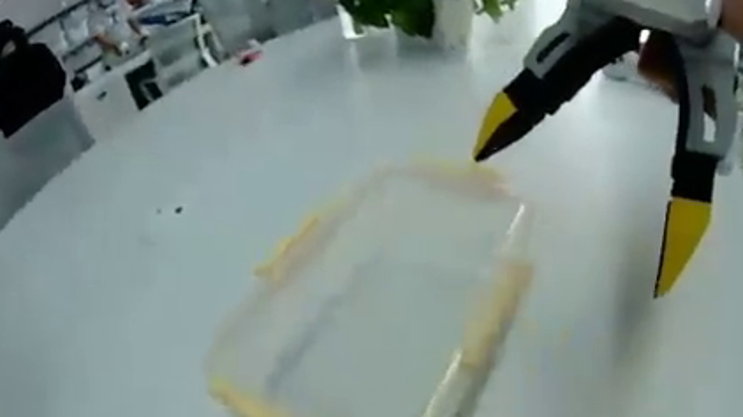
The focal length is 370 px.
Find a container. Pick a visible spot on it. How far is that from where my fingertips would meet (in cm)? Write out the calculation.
Where the fingertips would meet: pixel (385, 408), depth ≈ 12.4 cm
Container: pixel (361, 345), depth ≈ 22.7 cm
Forward = object depth - fingertip depth = 22.7 - 12.4 = 10.3 cm
Right of the fingertips ≈ -1.7 cm
Down from the fingertips ≈ 0.0 cm
Straight-line distance = sqrt(forward^2 + right^2 + down^2) = sqrt(10.3^2 + (-1.7)^2 + 0.0^2) = 10.4 cm
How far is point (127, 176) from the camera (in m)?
0.462
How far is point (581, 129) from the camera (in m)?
0.382
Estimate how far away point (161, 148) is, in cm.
50.3
